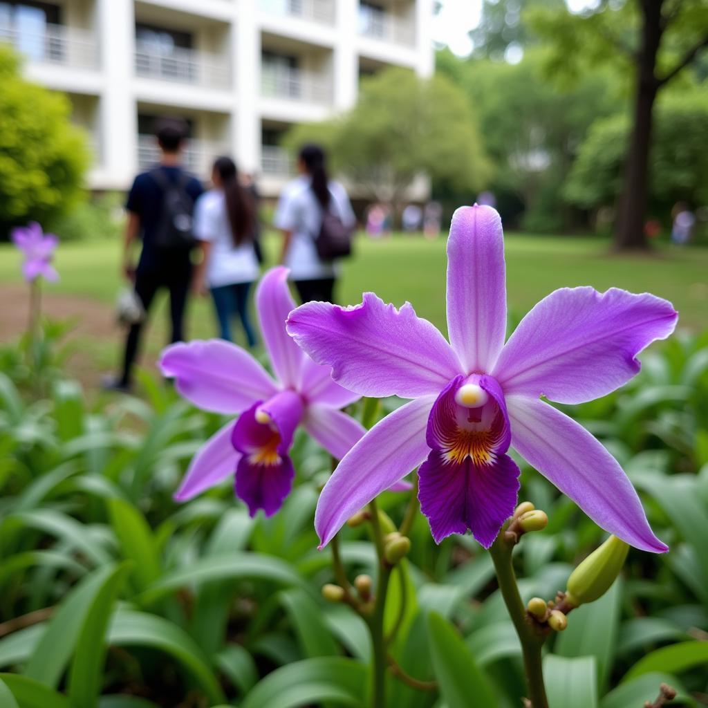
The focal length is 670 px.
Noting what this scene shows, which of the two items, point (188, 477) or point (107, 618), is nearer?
point (188, 477)

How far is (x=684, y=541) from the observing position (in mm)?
2023

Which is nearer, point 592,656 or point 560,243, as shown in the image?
point 592,656

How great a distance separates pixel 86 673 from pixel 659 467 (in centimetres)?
213

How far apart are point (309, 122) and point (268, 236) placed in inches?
327

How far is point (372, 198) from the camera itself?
31.0 meters

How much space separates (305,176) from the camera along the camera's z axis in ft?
15.1

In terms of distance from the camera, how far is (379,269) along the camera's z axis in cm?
1216

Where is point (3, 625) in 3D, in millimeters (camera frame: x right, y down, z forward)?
(-998, 773, 1915)

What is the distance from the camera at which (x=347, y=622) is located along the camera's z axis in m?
1.67

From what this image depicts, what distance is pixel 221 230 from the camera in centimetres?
472

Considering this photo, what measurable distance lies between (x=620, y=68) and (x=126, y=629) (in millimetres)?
18272

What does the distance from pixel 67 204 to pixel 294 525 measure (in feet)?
61.2

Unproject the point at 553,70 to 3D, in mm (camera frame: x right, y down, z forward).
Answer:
(4703, -6692, 15852)

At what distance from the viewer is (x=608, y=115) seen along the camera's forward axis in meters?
31.8

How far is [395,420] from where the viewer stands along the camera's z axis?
2.54ft

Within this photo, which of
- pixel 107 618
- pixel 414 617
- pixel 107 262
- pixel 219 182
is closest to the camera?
pixel 107 618

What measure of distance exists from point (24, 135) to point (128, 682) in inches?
730

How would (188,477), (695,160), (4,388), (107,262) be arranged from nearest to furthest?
(188,477) → (4,388) → (107,262) → (695,160)

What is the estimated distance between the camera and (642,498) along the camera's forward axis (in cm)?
237

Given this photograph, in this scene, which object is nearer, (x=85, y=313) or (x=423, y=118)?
(x=85, y=313)

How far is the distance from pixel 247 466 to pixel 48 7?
26339 mm

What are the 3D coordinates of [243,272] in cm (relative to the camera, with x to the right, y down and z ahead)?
(-80, -59, 485)
